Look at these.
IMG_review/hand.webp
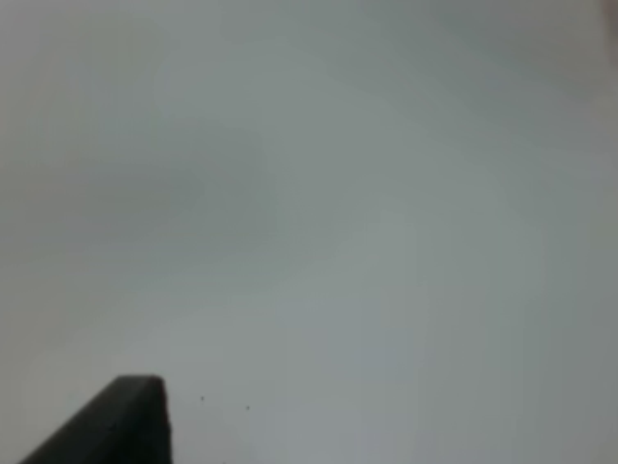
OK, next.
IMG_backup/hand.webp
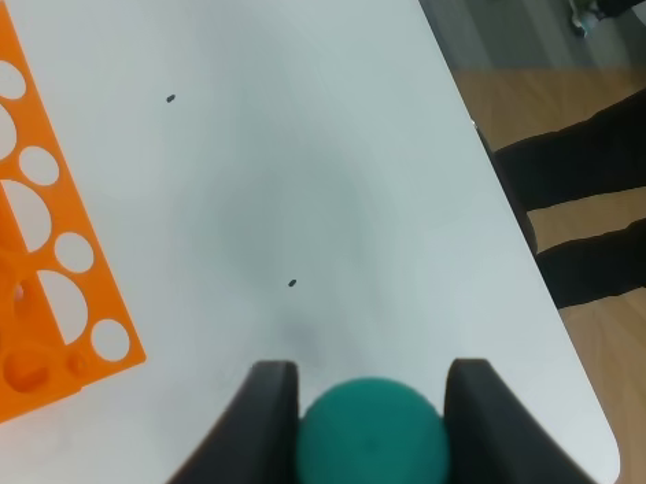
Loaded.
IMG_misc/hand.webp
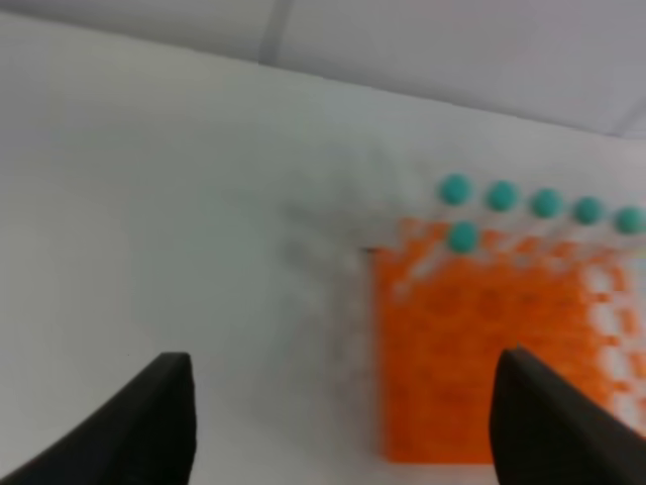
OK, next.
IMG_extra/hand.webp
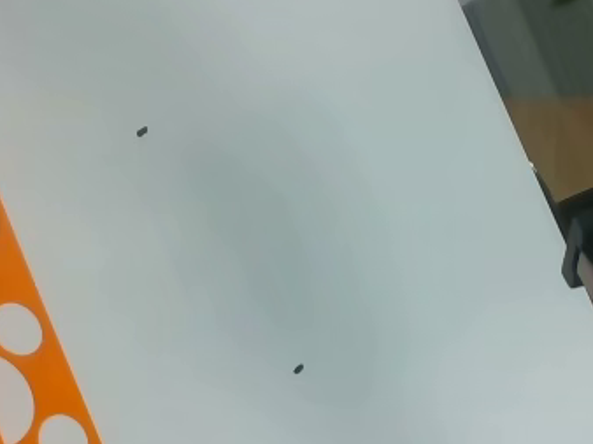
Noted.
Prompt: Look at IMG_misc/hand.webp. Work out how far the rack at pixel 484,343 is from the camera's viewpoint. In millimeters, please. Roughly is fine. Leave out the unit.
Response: 469

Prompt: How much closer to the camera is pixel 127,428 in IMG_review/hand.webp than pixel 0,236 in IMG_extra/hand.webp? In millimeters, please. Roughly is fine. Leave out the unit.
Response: 212

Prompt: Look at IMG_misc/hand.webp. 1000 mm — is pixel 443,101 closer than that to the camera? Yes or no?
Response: yes

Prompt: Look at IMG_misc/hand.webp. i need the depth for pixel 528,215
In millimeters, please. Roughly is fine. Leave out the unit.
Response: 452

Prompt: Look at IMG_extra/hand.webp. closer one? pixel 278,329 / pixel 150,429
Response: pixel 150,429

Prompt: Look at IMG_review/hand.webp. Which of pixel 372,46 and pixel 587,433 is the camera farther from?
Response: pixel 372,46

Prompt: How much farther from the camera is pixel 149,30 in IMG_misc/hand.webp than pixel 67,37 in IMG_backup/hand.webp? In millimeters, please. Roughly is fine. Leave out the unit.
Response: 112

